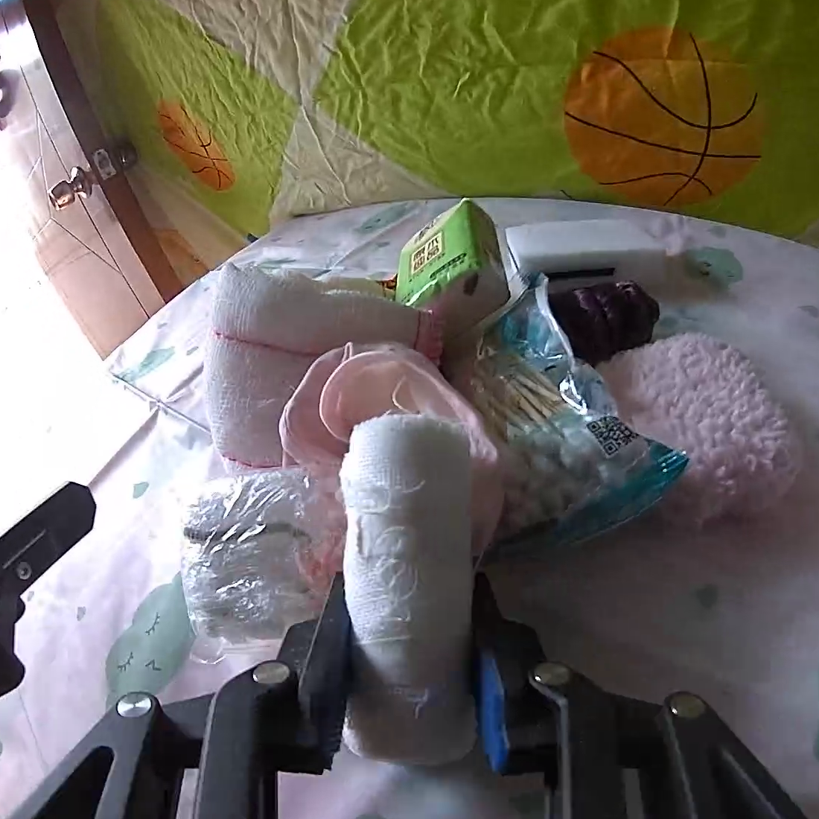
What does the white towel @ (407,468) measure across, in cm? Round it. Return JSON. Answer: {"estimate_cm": 3}
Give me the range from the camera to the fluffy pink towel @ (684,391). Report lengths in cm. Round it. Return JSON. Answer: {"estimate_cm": 13}
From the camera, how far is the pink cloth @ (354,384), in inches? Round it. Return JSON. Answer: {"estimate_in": 5}
